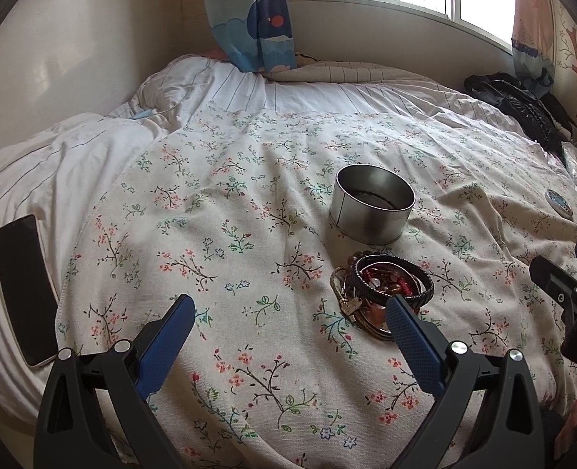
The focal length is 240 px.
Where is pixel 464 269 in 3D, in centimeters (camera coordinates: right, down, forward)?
(20.1, 4.1, 21.4)

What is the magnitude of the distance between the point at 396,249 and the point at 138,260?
0.273 m

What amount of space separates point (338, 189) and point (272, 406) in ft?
0.715

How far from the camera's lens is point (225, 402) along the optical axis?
117 millimetres

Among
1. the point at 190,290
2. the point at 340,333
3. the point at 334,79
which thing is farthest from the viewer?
the point at 334,79

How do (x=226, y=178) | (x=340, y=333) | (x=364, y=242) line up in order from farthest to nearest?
(x=226, y=178) > (x=364, y=242) > (x=340, y=333)

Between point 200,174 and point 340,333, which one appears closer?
point 340,333

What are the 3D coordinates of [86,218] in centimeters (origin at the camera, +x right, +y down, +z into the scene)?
(-22.9, -1.7, 19.6)

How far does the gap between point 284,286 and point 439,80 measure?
1.299 m

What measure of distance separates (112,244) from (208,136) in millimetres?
353

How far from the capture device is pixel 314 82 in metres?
0.791

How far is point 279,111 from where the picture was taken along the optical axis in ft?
1.987

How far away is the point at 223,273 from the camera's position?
0.230 metres

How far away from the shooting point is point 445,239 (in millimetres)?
261

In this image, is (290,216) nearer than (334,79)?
Yes

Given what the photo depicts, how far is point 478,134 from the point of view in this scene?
49.1 cm

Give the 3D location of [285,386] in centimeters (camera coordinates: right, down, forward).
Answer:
(-0.2, 11.0, 14.6)

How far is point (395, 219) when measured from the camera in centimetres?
23.3

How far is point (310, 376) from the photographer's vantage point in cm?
15.2

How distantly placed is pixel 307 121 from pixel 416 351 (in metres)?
0.549

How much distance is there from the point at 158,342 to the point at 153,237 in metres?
0.168

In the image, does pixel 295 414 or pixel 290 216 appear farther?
pixel 290 216

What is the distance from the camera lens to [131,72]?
0.567m
